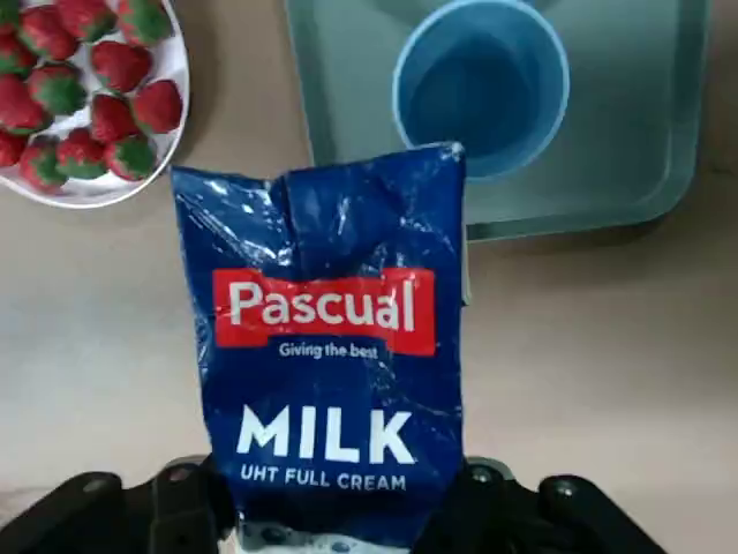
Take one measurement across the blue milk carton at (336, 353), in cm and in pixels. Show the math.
Real size ≈ 6.1 cm
Edges: (198, 366), (459, 343)
Size in pixels = √((459 − 198)² + (366 − 343)²) = 262 px
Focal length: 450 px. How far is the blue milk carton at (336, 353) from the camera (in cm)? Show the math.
Distance = focal length × real size / size in pixels = 450 × 6.1 / 262 = 10.5 cm
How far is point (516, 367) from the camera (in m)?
0.36
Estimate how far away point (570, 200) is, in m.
0.31
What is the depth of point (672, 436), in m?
0.37
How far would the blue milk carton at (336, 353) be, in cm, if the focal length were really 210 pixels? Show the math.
Distance = focal length × real size / size in pixels = 210 × 6.1 / 262 = 4.9 cm
